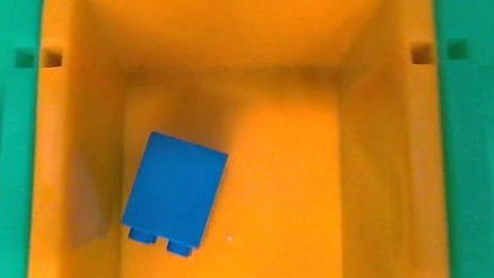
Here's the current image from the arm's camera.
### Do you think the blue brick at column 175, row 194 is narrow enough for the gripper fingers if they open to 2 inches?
yes

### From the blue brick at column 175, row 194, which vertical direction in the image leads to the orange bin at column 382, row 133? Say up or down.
up

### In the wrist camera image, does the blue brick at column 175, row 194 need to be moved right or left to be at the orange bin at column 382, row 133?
right

